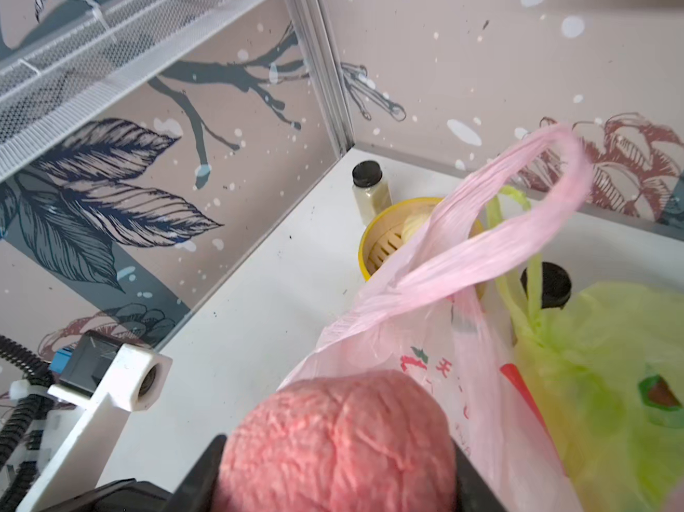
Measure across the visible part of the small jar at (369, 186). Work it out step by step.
Physical span ≈ 7.5 cm
Edges: (362, 162), (378, 213)
Span in the image = √((378 − 362)² + (213 − 162)²) = 53 px
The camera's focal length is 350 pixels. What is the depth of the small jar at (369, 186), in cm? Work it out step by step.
Depth = focal length × physical span ÷ span in the image = 350 × 7.5 ÷ 53 = 49.5 cm
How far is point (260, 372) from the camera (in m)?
0.48
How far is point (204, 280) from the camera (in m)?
0.66
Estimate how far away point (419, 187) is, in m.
0.61
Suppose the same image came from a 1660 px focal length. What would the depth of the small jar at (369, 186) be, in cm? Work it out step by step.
Depth = focal length × physical span ÷ span in the image = 1660 × 7.5 ÷ 53 = 234.9 cm
